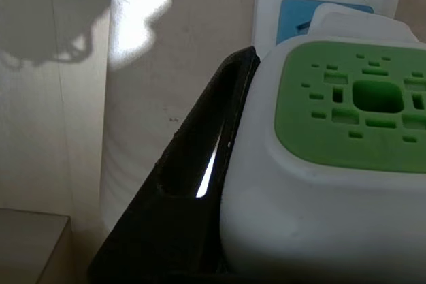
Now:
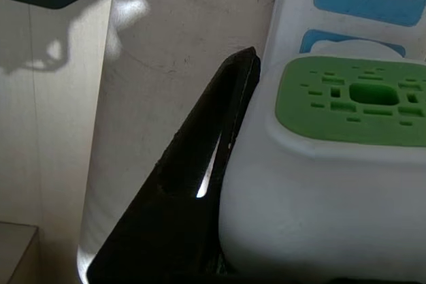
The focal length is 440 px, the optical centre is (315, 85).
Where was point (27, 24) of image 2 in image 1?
[51, 16]
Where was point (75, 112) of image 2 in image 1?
[100, 101]
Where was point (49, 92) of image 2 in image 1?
[75, 83]
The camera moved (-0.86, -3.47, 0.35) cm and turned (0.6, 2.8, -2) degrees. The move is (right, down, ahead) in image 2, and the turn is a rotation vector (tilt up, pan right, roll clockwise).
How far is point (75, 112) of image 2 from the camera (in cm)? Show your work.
In image 1: (100, 101)
Lens distortion: small
With the camera's turn undone = (100, 101) rotated by (-0.6, -2.8, 2) degrees = (72, 98)
Shift in y = 98 - 112 = -14 px
Pixels from centre = 98 - 85 = 13 px
Depth = (focal length * move down - pixels from centre * move ahead) / shift = (440 * (-3.47) - 13 * 0.35) / (-14) = (-1526.8 - 4.55) / (-14) = -1531.35 / (-14) = 109.4 cm
